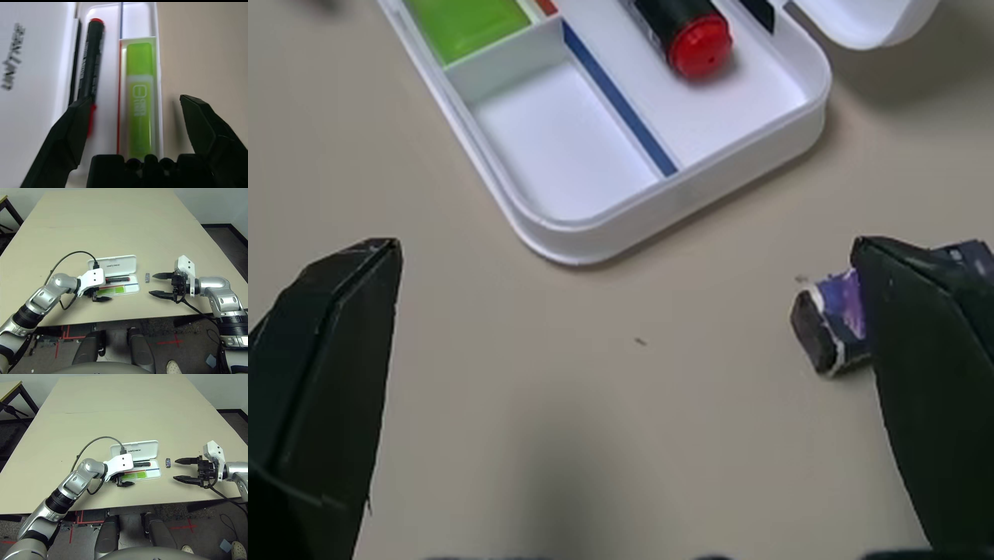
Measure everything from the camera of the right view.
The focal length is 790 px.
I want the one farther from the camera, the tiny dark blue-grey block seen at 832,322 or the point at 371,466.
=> tiny dark blue-grey block seen at 832,322
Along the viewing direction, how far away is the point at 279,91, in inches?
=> 8.2
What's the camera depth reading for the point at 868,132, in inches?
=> 7.6
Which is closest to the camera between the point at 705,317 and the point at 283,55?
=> point at 705,317
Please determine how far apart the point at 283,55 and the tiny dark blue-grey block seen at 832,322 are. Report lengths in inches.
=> 6.5
